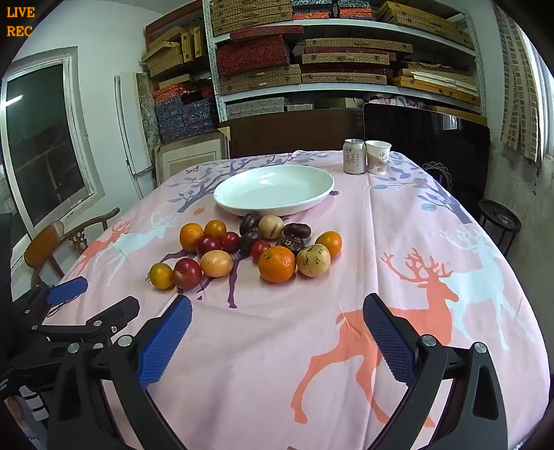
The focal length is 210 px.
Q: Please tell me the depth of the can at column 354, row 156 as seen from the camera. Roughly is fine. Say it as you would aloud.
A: Twenty inches.
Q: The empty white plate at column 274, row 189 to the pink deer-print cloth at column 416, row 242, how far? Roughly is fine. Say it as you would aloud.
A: Thirteen inches.
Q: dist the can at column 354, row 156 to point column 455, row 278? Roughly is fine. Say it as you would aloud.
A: Sixteen inches.
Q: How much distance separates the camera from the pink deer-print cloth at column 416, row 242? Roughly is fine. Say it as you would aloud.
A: Eleven inches.
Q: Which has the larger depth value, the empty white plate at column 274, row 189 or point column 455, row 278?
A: The empty white plate at column 274, row 189.
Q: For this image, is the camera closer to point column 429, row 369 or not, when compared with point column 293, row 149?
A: Yes.
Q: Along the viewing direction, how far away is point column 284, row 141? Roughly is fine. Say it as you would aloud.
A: Fifty inches.
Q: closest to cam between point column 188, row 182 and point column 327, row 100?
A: Point column 188, row 182.
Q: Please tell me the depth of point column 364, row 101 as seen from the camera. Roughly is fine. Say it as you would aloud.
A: Forty-five inches.
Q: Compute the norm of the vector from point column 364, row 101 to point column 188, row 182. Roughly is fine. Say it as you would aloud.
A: Forty-nine inches.
